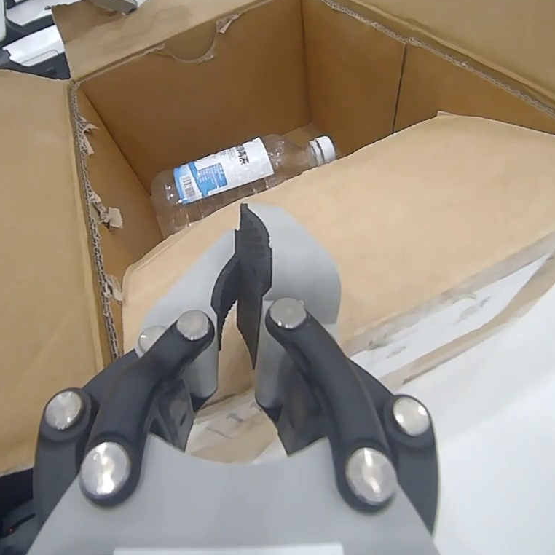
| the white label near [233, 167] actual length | 9.2 cm. |
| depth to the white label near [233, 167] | 33.4 cm. |
